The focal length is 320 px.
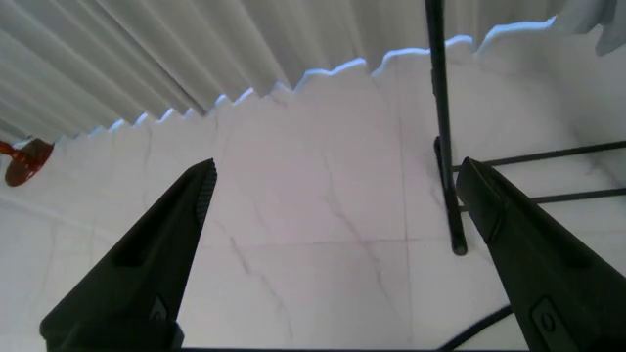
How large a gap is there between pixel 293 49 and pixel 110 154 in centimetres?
124.7

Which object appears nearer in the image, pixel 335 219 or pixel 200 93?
pixel 335 219

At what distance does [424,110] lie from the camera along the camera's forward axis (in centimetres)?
118.7

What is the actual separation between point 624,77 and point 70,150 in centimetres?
271.4

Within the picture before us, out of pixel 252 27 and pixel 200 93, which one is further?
pixel 200 93

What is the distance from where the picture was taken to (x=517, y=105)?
3.494 ft

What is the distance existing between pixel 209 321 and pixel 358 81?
1.112 m

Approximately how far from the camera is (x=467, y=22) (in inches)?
46.78

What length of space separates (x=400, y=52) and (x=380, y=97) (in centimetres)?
24.1

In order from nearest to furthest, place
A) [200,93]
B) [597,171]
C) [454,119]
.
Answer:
1. [597,171]
2. [454,119]
3. [200,93]

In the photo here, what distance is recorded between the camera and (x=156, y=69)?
1.456 metres

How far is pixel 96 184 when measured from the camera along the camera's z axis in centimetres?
172.9

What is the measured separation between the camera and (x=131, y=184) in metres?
1.616

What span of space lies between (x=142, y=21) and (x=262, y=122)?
0.623 m

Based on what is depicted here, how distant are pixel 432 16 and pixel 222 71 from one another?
116.9 cm

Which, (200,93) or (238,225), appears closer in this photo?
(238,225)

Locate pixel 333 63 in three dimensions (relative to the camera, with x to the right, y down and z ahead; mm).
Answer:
(102, -519, 1445)

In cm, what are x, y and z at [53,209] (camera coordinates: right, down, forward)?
(-143.8, 18.4, 175.7)

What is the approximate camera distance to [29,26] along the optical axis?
4.373 ft

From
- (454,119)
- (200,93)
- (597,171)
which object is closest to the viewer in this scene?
(597,171)

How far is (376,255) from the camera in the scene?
1.000 meters

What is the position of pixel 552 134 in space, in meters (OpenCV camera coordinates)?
(0.749, -0.132, 0.976)

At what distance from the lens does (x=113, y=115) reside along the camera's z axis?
184.6cm
